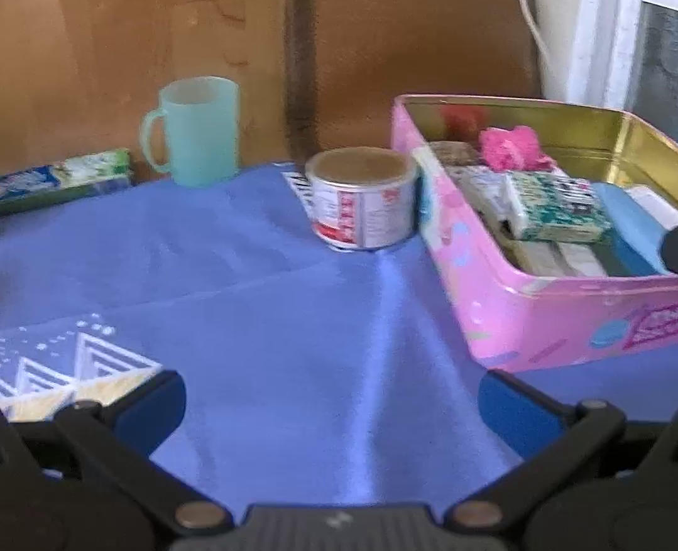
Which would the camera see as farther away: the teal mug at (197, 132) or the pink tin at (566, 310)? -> The teal mug
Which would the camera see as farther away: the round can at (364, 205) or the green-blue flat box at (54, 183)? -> The green-blue flat box
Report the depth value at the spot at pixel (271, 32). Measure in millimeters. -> About 482 millimeters
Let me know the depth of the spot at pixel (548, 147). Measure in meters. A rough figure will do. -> About 0.49 meters
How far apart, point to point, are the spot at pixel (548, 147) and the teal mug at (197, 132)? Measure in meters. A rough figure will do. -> About 0.39 meters
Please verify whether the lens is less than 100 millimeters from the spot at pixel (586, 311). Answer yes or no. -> No
